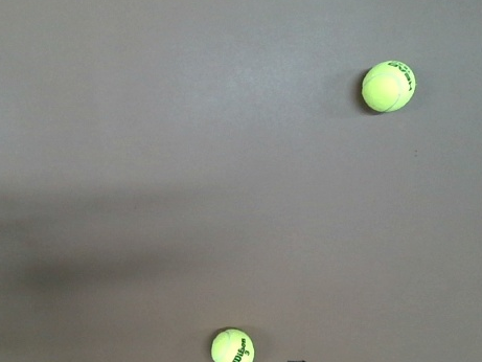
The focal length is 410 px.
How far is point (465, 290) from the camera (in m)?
0.646
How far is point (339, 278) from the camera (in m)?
0.647
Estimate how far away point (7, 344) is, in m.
0.688
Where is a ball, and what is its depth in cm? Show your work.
Position in the image: (388, 84)
Endpoints: (388, 61), (388, 111)
Span in the image = 111 − 61 = 50 px
True span ≈ 6.4 cm
Distance from the camera = focal length × true span ÷ span in the image = 410 × 6.4 ÷ 50 = 52.5 cm
